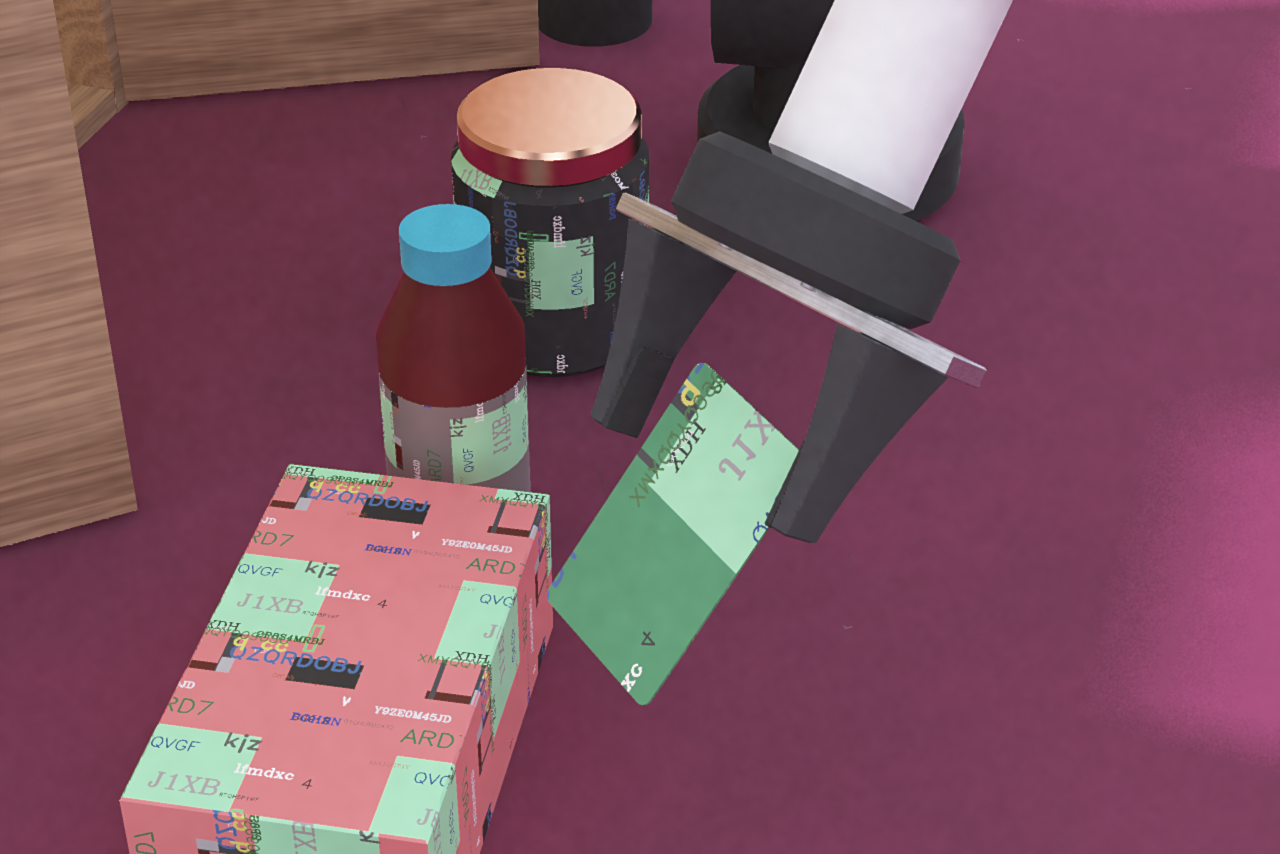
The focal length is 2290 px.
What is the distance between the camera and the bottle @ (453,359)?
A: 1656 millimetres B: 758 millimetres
B: 758 millimetres
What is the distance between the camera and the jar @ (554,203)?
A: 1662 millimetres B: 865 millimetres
B: 865 millimetres
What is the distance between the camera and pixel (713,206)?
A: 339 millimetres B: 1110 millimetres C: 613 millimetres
C: 613 millimetres
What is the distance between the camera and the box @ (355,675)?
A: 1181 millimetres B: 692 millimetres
B: 692 millimetres
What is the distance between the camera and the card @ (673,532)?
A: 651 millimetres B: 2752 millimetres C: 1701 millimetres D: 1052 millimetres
A: 651 millimetres
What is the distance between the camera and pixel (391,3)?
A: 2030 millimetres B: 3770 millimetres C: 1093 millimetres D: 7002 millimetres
C: 1093 millimetres
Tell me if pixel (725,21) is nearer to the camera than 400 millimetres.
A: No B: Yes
A: No
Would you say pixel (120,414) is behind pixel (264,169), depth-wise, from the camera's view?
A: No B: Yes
A: No
